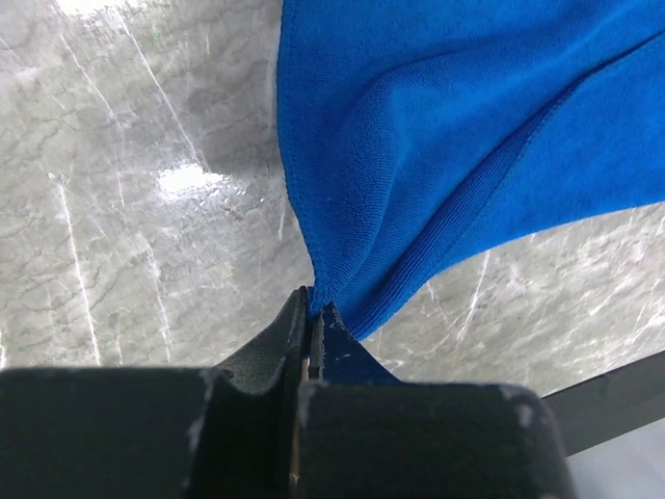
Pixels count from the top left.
| the point at (563,101) minus the point at (65,63) depth | 2 in |
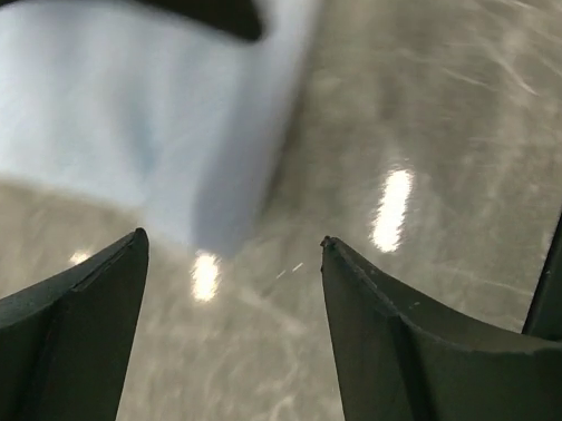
| the point at (257,243) minus the point at (444,368) depth | 8 in |
